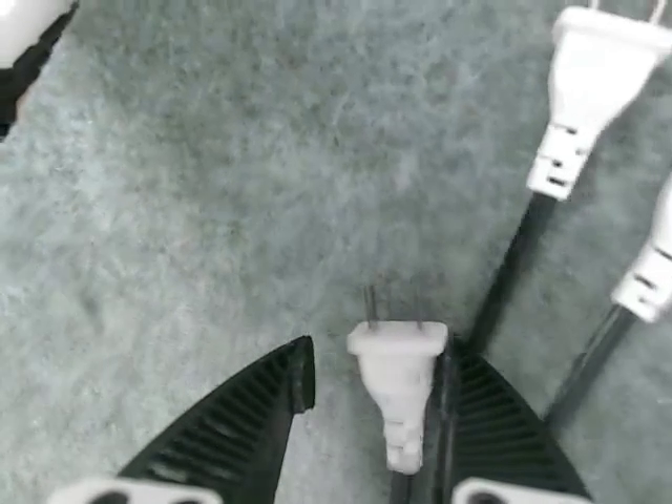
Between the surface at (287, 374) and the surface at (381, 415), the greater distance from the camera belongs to the surface at (381, 415).
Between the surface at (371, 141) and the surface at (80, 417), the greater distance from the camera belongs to the surface at (80, 417).
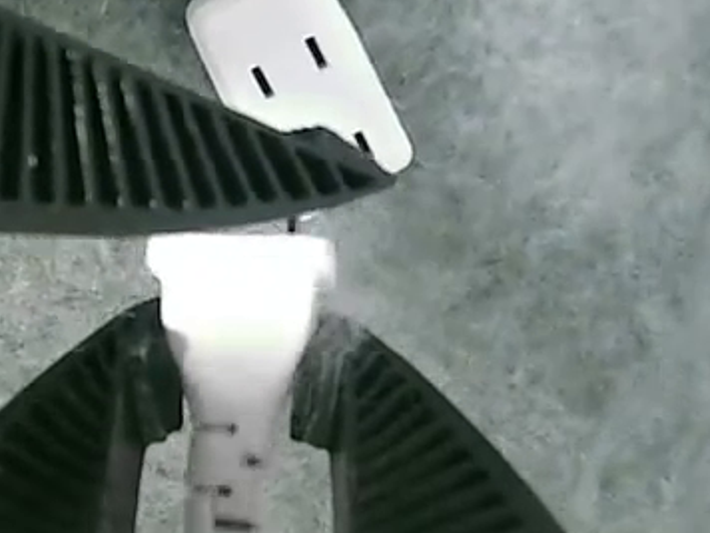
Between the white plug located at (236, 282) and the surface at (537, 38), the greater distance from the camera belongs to the surface at (537, 38).
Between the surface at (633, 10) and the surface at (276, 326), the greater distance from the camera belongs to the surface at (633, 10).
